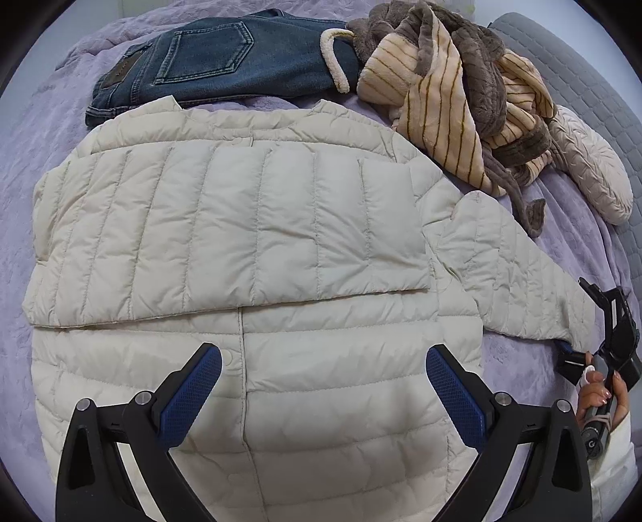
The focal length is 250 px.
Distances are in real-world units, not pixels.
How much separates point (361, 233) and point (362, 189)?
3.9 cm

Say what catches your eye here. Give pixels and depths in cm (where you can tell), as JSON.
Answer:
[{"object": "cream pillow", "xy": [590, 173]}, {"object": "cream quilted puffer jacket", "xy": [257, 249], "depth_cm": 15.6}]

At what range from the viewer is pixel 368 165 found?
7.69 inches

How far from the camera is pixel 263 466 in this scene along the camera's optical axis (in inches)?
4.61

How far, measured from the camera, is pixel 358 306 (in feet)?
0.549

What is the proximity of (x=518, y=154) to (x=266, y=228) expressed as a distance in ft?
1.297

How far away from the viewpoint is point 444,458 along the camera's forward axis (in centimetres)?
13.6

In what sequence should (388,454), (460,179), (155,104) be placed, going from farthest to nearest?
(460,179) > (155,104) > (388,454)

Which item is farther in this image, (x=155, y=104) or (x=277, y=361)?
(x=155, y=104)

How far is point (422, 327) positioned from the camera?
170 mm

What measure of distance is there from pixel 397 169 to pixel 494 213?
0.136m

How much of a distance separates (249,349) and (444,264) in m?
0.175

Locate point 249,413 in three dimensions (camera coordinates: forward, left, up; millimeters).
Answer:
(128, 45, -84)

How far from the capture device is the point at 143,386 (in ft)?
0.376

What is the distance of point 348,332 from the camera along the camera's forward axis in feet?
0.521

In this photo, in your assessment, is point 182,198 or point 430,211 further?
point 430,211

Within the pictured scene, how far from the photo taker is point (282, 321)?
6.10 inches

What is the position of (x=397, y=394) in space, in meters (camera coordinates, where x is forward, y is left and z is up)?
(0.148, -0.050, -0.081)
